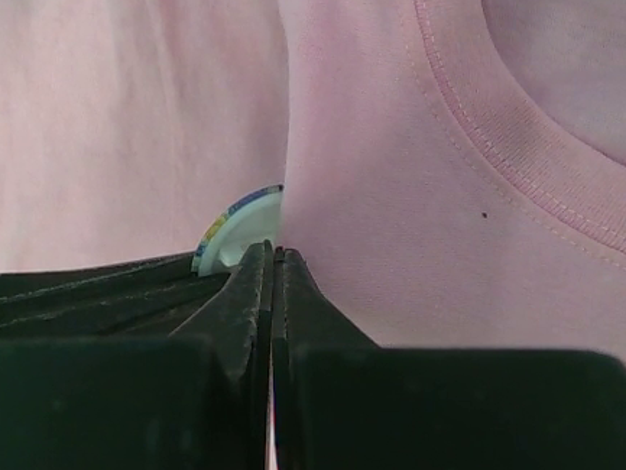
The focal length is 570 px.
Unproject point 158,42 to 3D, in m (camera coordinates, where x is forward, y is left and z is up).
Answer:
(0.198, 0.056, 0.070)

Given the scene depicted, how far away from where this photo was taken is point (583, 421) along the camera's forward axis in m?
0.03

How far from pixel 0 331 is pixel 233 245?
0.211ft

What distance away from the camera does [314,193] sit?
0.17 metres

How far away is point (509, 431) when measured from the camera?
3.4cm

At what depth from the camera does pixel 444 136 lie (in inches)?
5.96

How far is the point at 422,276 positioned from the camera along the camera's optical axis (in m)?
0.17

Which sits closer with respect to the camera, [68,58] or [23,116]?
[68,58]

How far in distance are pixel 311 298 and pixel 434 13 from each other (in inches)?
3.38

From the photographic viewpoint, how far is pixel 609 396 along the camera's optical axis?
0.04 metres

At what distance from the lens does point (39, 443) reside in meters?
0.03

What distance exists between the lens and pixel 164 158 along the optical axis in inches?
8.25

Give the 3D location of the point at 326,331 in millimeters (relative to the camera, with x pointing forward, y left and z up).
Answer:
(90, -2, -15)

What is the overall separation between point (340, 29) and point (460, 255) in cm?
7.1

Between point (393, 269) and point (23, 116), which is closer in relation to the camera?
point (393, 269)

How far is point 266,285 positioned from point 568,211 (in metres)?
0.08

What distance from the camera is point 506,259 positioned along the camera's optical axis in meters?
0.15

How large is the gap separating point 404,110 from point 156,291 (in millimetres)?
81

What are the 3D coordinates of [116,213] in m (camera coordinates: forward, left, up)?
(0.229, 0.081, 0.009)

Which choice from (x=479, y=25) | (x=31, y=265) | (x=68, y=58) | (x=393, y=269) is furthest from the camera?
(x=31, y=265)

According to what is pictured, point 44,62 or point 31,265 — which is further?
point 31,265

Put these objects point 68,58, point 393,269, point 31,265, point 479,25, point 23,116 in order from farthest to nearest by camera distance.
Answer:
point 31,265, point 23,116, point 68,58, point 393,269, point 479,25

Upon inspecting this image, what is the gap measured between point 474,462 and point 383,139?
0.13m
